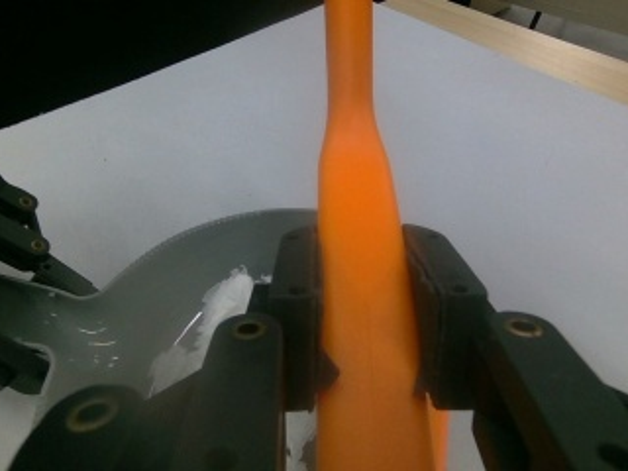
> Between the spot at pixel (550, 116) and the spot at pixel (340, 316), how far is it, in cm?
28.2 centimetres
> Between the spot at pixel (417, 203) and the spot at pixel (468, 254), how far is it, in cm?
4.6 centimetres
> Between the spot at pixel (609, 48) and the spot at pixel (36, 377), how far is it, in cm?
195.8 centimetres
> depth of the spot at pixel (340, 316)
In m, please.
0.089 metres
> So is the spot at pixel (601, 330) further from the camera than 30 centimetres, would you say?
no
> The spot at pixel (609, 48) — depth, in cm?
153.1 centimetres
